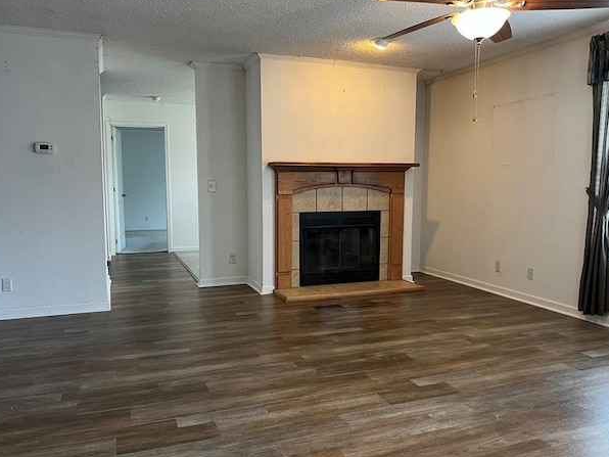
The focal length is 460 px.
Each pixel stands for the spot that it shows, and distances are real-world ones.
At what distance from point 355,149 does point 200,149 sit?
184cm

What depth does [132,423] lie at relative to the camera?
2.36 metres

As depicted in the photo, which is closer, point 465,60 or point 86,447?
point 86,447

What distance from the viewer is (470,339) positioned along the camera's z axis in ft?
12.1

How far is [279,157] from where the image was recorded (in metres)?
5.12

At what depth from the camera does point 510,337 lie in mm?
3735

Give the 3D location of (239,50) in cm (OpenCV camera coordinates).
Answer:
(-68, -186, 479)

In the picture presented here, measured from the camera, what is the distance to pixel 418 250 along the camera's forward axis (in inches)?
256

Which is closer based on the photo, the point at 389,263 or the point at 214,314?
the point at 214,314

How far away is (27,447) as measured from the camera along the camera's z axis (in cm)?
213

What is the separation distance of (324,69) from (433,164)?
6.70 feet

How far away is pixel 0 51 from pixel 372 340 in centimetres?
405

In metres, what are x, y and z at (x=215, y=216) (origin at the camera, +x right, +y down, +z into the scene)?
(-1.09, -0.15, 5.57)

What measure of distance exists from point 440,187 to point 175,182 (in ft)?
15.0

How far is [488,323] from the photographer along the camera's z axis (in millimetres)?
4111

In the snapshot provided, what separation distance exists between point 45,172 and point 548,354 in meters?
4.49

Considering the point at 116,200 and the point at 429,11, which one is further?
the point at 116,200

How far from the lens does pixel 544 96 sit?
456 cm

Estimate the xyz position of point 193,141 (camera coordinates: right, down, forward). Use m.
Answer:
(-2.00, -1.56, 8.23)

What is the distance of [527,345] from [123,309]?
3.65 meters

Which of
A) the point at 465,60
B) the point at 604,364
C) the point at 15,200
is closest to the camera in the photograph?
the point at 604,364

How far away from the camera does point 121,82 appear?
6.20 meters

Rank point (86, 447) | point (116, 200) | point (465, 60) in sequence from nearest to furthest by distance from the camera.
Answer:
point (86, 447)
point (465, 60)
point (116, 200)
